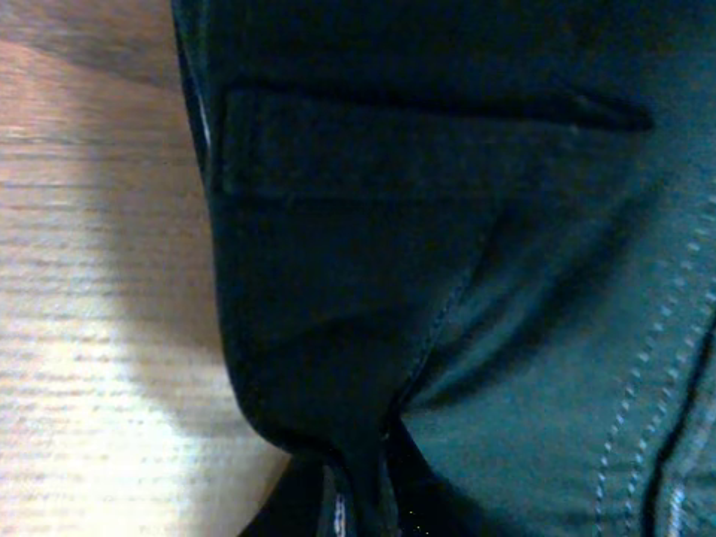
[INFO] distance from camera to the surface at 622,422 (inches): 4.5
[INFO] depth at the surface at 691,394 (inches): 4.5
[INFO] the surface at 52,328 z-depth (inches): 3.6
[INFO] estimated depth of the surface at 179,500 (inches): 4.3
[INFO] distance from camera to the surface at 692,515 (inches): 4.9
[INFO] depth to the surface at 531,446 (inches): 4.4
